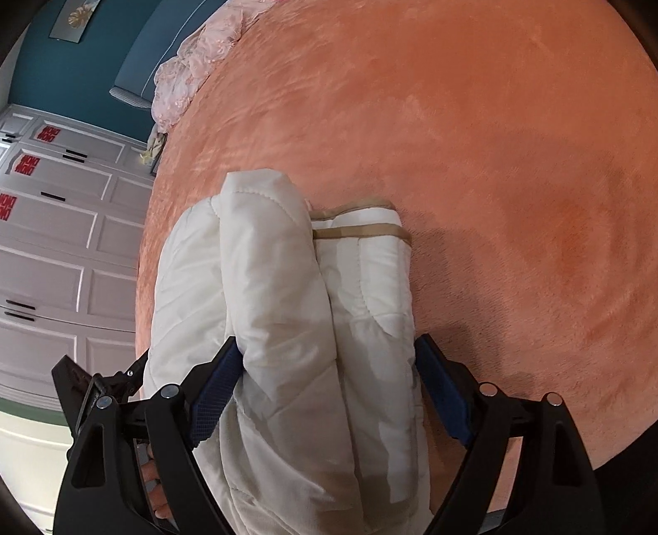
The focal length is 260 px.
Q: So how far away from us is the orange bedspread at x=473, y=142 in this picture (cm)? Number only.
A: 11.5
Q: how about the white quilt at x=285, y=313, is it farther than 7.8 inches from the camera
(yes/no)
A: no
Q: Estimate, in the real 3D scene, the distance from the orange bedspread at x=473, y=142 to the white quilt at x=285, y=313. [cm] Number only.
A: 13.2
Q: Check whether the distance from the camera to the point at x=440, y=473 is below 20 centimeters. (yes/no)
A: yes
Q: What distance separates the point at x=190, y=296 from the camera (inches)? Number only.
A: 5.3
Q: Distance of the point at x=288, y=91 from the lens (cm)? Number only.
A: 26.7
